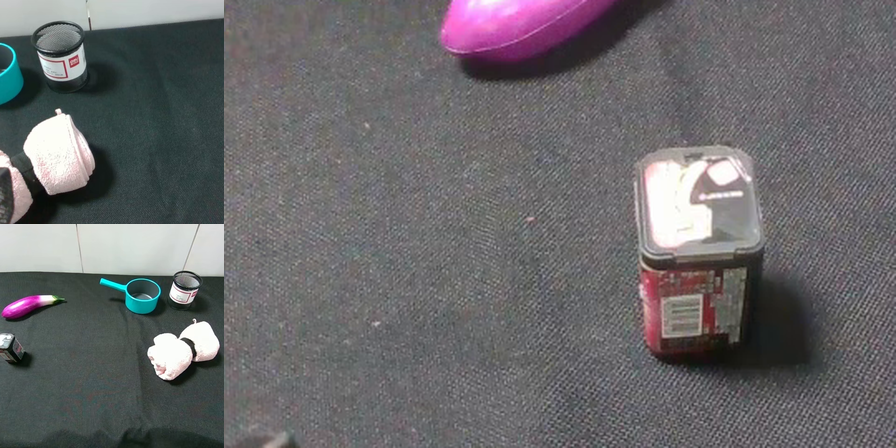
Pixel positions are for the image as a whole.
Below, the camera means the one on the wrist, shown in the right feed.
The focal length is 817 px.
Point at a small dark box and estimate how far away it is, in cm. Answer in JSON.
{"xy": [699, 249], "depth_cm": 27.2}
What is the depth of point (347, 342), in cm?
33.9
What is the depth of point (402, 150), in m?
0.390
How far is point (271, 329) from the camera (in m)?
0.344
